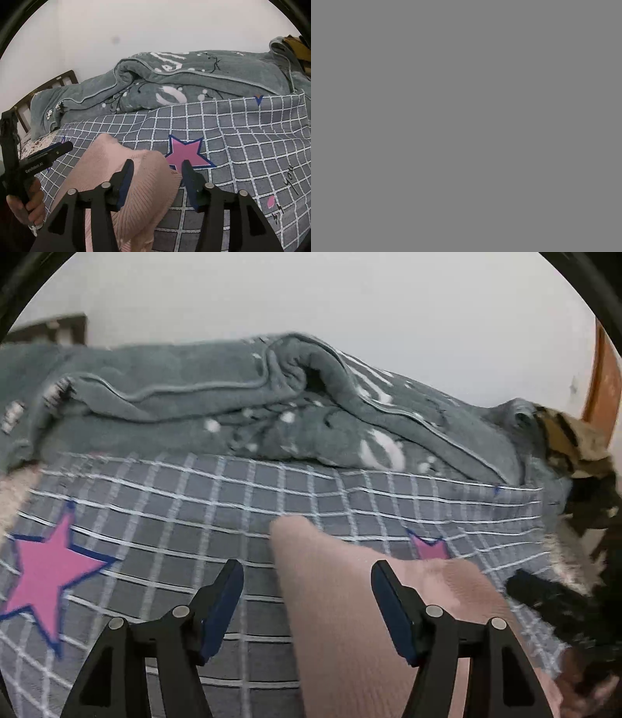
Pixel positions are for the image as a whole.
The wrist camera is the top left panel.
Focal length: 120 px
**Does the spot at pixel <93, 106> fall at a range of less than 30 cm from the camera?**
No

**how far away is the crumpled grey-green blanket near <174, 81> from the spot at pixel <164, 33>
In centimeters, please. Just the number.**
46.3

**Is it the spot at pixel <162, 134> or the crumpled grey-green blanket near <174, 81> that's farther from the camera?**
crumpled grey-green blanket near <174, 81>

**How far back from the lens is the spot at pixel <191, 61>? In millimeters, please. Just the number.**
379

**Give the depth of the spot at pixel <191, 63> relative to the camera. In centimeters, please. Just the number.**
36.1

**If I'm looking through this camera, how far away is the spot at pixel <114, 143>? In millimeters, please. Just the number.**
263

